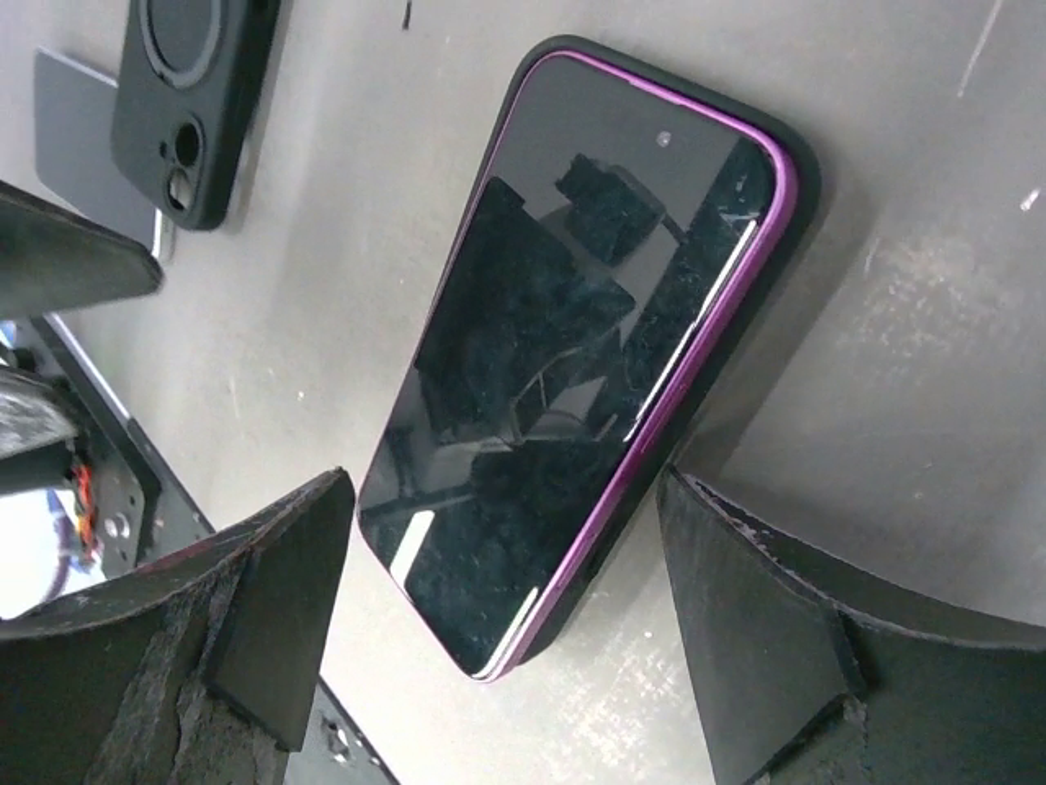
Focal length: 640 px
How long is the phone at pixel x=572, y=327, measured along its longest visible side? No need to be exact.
148 millimetres
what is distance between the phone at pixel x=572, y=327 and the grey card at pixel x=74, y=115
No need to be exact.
322 millimetres
